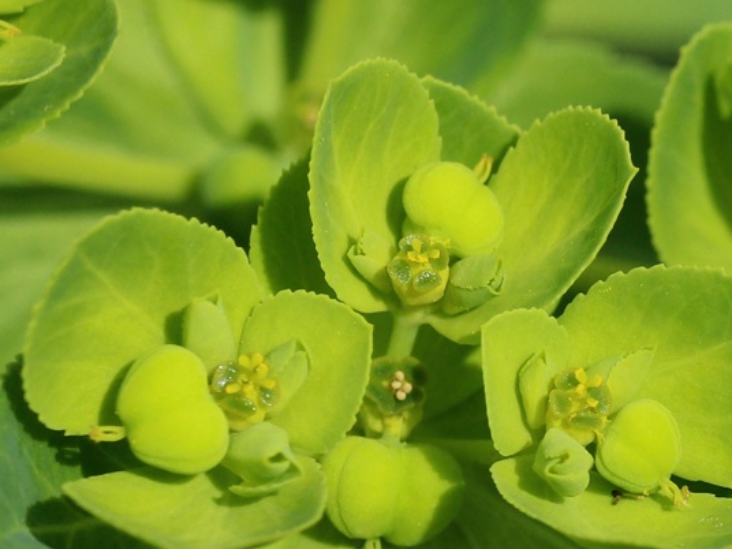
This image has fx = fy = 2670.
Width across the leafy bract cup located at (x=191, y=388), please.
Around 12 mm.
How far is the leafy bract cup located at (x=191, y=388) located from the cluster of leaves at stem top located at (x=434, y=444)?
Around 11 mm.
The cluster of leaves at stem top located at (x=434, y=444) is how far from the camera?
Around 91 mm.
